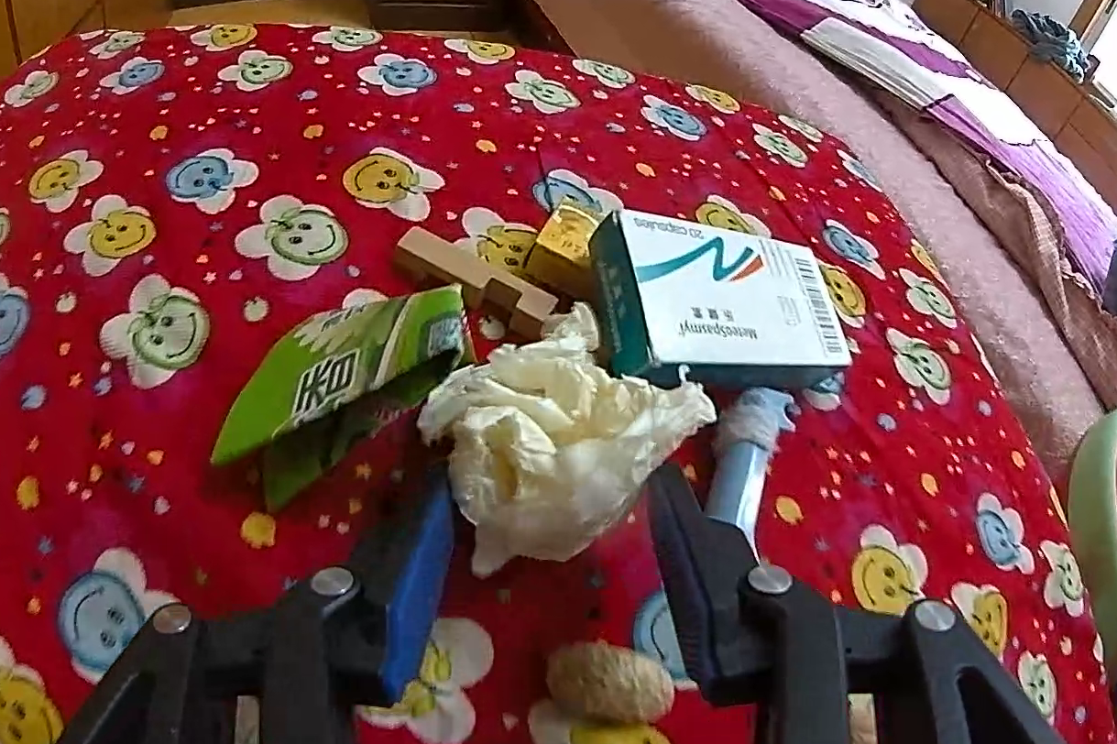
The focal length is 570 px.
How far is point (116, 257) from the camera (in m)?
0.144
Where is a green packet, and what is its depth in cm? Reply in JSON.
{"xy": [351, 375], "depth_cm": 10.9}
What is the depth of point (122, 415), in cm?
11.7
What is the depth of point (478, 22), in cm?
150.5
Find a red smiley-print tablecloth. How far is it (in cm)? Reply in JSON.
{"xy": [109, 239], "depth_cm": 14.9}
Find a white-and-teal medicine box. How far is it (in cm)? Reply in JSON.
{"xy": [714, 292], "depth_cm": 15.9}
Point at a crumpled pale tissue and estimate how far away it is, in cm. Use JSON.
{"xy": [559, 447], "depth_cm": 11.3}
